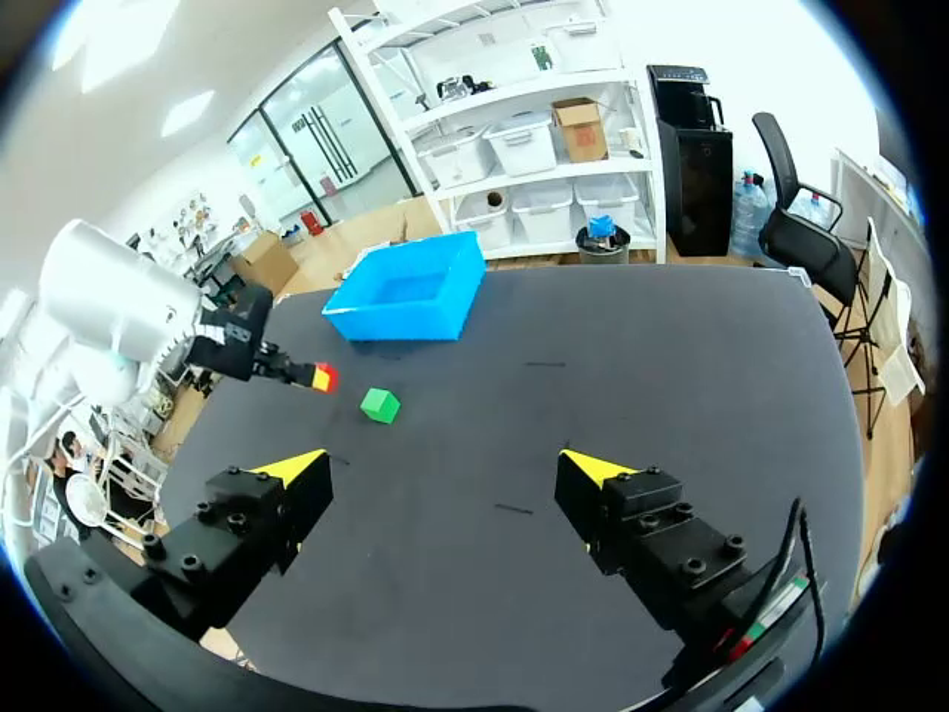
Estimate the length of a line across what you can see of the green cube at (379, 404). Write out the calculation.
Physical size ≈ 4.5 cm
Opposite edges: (363, 397), (397, 413)
Size in the image = sqrt((397 - 363)^2 + (413 - 397)^2) = 38 px
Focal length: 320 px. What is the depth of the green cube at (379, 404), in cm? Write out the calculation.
Depth = focal length * physical size / size in the image = 320 * 4.5 / 38 = 37.9 cm
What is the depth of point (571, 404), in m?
0.294
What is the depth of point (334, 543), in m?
0.275
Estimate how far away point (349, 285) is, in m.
0.516
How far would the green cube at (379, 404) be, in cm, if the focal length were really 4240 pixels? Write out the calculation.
Depth = focal length * physical size / size in the image = 4240 * 4.5 / 38 = 502.1 cm
